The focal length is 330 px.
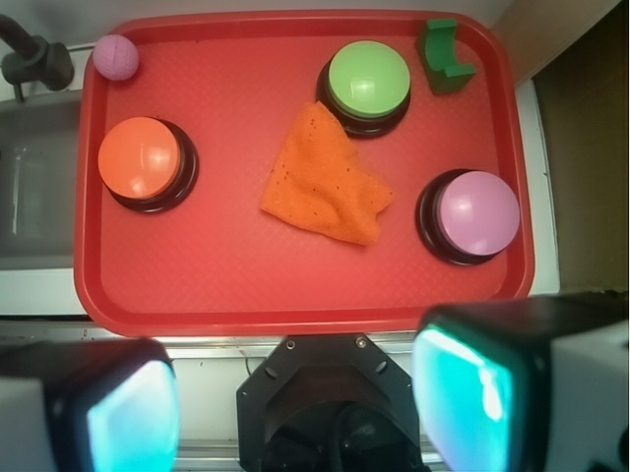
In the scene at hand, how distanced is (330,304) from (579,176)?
9.86 inches

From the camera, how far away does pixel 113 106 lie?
29.3cm

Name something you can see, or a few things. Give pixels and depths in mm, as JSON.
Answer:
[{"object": "pink ball", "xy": [114, 55], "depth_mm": 271}, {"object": "green block", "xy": [445, 55], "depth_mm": 292}, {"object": "green button", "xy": [369, 81], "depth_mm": 269}, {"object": "orange cloth", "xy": [325, 181], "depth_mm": 274}, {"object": "orange button", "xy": [141, 158], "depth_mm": 254}, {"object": "pink button", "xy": [479, 210], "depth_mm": 258}]

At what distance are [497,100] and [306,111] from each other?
7.28 inches

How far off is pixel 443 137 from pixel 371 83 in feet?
0.29

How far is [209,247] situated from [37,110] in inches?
8.68

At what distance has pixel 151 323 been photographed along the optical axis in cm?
27.0

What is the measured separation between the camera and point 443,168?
0.30 meters

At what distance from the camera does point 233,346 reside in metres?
0.28

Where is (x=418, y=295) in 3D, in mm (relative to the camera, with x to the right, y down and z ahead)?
(107, 49, 288)

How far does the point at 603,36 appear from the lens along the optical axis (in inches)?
8.78

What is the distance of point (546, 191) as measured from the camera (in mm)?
301

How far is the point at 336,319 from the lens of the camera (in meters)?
0.27

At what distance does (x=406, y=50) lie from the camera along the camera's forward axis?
1.009 ft

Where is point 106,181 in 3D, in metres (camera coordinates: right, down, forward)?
(-0.154, -0.048, 0.254)
